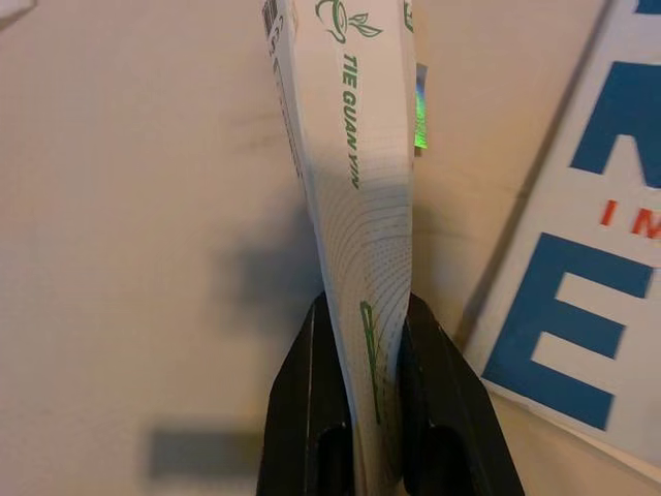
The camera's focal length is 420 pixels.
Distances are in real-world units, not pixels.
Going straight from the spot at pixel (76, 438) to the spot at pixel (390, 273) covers 0.088 m.
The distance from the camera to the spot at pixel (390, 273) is 0.084 m.
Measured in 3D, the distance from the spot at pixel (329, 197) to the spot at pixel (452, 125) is 0.055 m.
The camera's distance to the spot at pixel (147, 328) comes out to 0.109 m.
